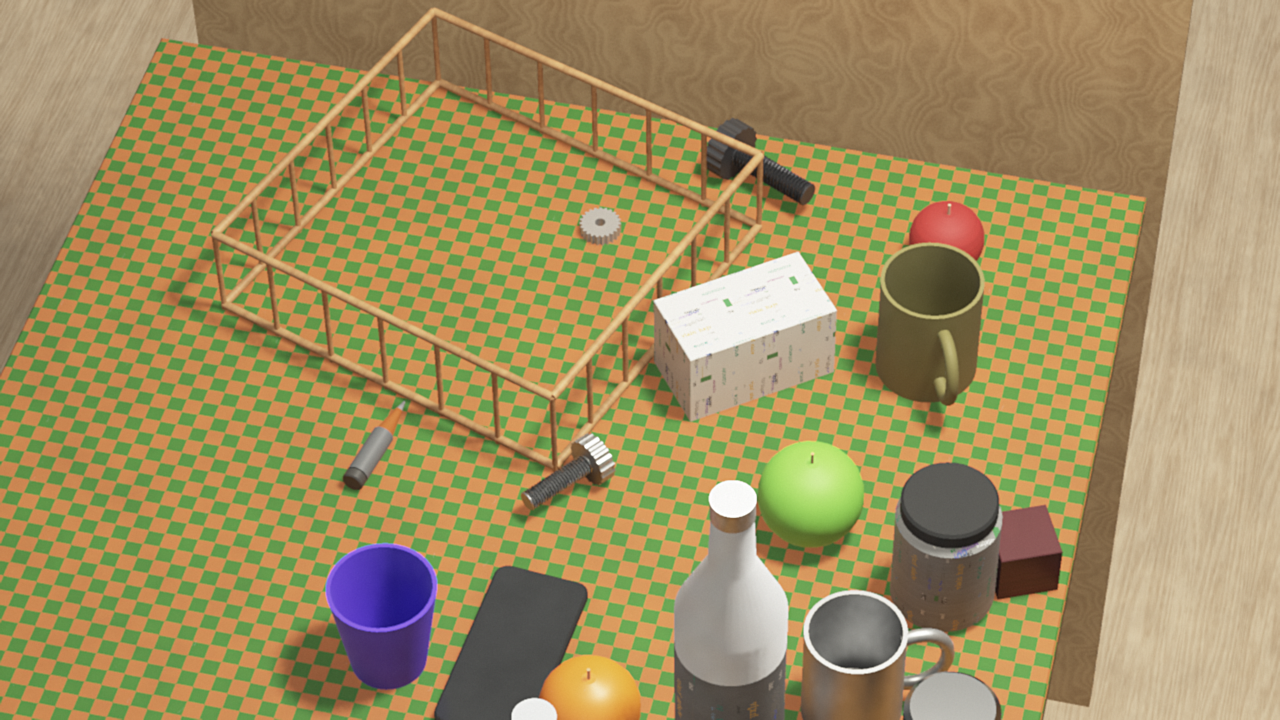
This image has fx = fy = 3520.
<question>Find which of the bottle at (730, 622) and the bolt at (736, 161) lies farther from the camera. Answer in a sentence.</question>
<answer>The bolt is the farther one.</answer>
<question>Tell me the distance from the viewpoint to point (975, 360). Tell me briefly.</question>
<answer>Approximately 2.71 m.</answer>
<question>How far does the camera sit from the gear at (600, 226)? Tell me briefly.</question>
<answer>About 2.82 m from the camera.</answer>
